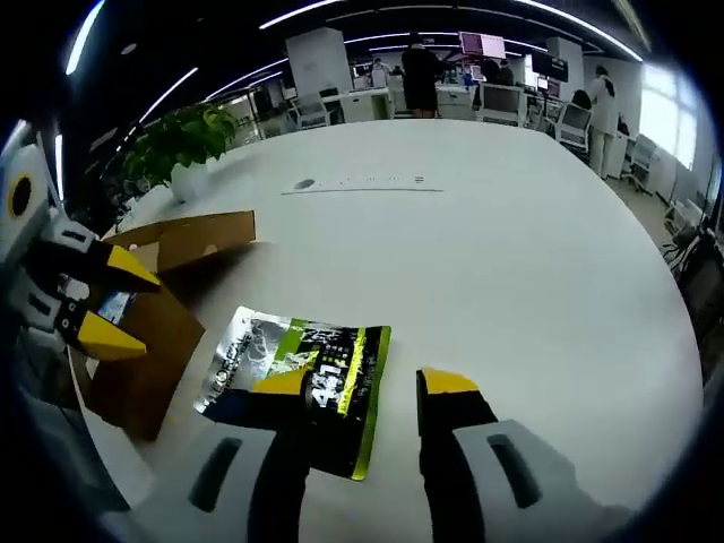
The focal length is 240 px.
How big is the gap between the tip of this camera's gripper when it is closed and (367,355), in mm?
50

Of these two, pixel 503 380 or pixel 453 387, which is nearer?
pixel 453 387

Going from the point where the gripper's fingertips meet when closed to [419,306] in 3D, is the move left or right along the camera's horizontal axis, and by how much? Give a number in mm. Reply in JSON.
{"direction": "right", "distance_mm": 38}

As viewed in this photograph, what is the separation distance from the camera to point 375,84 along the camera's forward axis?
406.1 centimetres

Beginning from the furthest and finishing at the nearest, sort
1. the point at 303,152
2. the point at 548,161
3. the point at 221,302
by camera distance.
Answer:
the point at 303,152 > the point at 548,161 > the point at 221,302

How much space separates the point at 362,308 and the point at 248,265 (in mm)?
169

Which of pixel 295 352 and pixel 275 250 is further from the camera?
pixel 275 250

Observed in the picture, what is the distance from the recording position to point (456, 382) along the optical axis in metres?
0.08

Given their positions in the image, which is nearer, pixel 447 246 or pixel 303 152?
pixel 447 246

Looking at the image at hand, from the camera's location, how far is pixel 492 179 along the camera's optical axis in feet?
1.14

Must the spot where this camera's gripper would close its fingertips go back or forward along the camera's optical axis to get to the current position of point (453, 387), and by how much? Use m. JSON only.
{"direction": "back", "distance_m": 0.052}

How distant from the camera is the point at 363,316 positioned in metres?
0.20

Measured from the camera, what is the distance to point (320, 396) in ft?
0.51

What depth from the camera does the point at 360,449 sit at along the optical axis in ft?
0.41

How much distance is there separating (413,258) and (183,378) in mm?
276

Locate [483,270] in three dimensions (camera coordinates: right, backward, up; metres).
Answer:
(0.120, -0.215, -0.004)

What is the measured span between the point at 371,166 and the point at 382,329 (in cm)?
35.7

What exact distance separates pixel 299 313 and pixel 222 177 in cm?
68.3

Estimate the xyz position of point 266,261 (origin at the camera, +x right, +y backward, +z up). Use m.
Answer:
(-0.120, -0.281, 0.007)

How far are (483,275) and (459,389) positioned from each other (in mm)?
164

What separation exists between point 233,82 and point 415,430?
6864 millimetres

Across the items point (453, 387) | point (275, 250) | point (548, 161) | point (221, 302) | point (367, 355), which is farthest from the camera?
point (548, 161)

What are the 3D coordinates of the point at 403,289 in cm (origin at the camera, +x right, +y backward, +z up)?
(3.8, -21.8, -2.0)

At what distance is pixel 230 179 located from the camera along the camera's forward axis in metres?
0.60

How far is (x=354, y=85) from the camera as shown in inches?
167.82

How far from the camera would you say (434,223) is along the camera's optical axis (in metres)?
0.28

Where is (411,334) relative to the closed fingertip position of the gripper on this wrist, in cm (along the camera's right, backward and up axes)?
(2.8, -5.5, 0.2)
